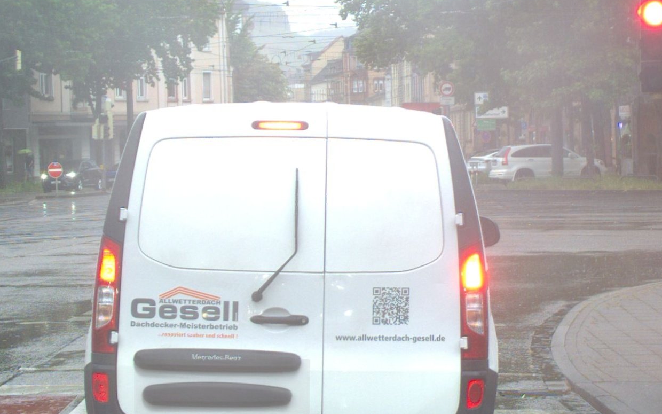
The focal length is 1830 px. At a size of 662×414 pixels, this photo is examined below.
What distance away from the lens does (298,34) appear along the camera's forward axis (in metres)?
7.40

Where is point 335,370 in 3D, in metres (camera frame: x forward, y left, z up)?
(7.42, -0.02, -0.66)

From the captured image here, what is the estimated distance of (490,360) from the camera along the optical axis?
749cm

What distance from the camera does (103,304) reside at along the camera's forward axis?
24.7 feet

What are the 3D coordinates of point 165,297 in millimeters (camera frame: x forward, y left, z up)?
(7456, 673, -366)

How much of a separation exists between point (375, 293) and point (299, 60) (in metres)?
0.99

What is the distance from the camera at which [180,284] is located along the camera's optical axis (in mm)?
7476

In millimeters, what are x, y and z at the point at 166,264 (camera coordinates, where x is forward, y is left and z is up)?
(7494, 675, -234)

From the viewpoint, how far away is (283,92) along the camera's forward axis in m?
7.47

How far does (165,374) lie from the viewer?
7.46 m

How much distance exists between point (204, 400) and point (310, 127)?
1.19 m

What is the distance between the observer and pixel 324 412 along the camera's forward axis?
7421 millimetres

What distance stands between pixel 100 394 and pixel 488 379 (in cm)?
156

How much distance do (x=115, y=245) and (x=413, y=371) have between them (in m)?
1.32

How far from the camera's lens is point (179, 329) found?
747 cm

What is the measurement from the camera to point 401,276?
7431 millimetres

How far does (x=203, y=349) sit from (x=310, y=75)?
3.90ft

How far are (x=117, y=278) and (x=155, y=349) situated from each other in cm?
35
